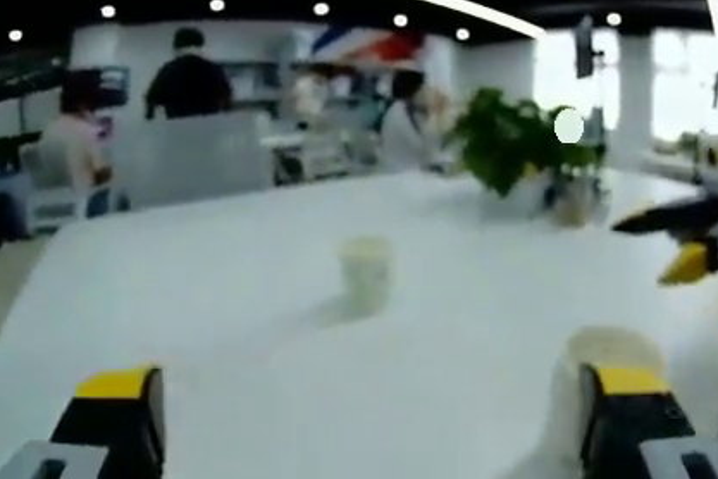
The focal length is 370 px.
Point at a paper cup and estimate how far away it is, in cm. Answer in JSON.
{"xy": [364, 255], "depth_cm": 41.7}
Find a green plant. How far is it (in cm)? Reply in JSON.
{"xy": [508, 142], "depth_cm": 72.8}
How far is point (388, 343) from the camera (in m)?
0.384
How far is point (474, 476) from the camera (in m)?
0.209
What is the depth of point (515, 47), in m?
5.547
